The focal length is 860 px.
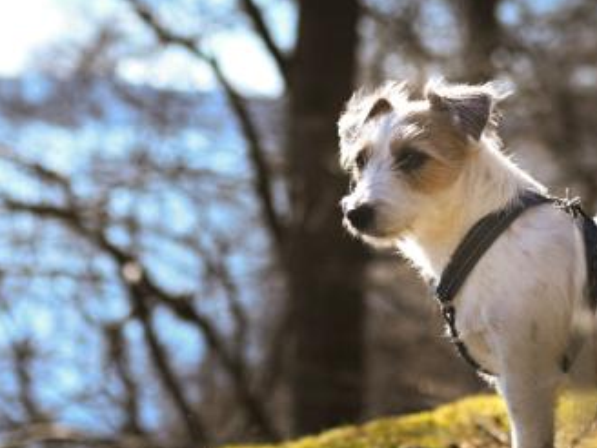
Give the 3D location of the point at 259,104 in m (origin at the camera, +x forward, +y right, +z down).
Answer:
(11.97, -0.50, -1.60)

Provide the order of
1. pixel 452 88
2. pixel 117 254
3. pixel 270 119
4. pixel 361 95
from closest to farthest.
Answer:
1. pixel 452 88
2. pixel 361 95
3. pixel 117 254
4. pixel 270 119

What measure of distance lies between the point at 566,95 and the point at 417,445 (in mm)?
11338

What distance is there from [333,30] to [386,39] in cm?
235

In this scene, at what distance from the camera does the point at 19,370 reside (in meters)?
11.1

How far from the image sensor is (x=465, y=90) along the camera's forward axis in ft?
14.3

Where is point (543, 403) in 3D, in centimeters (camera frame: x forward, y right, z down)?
(379, 112, 82)

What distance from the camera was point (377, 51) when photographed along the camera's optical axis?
12.8 metres

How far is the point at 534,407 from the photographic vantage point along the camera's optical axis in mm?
3768

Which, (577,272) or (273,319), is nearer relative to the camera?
(577,272)

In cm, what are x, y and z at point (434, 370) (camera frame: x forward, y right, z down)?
(1393, 224, 242)

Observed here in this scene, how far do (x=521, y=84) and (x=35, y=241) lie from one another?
877 cm

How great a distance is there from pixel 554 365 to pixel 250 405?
7.36m

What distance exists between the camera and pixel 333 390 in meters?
10.1

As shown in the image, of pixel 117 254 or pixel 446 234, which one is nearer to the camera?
pixel 446 234

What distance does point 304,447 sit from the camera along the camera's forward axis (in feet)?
20.9

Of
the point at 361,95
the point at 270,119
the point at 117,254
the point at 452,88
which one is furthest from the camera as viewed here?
the point at 270,119

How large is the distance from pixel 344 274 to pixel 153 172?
2.60 meters

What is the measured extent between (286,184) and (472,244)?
6.82m

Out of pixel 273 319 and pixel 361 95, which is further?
pixel 273 319

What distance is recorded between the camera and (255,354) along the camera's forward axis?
40.9 feet

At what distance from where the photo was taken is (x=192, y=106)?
11.2 metres

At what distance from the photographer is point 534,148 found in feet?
51.5
